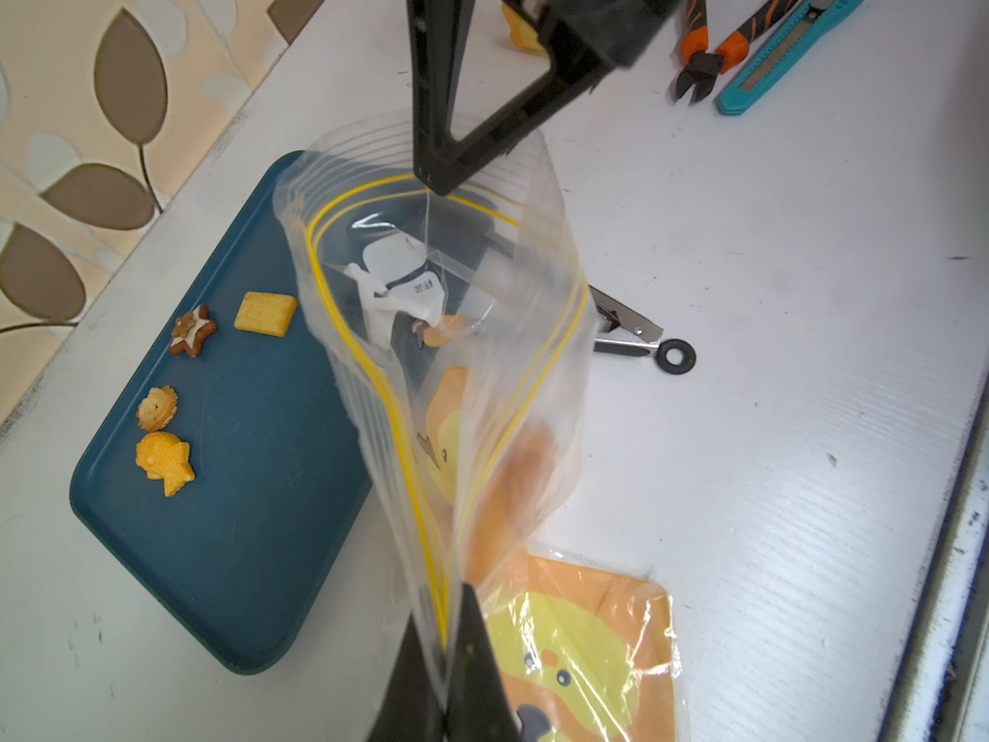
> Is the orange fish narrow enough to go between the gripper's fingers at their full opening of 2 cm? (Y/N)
N
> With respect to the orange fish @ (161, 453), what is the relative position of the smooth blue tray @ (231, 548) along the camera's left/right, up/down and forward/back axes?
right: 7.2 cm, down: 6.2 cm and back: 2.7 cm
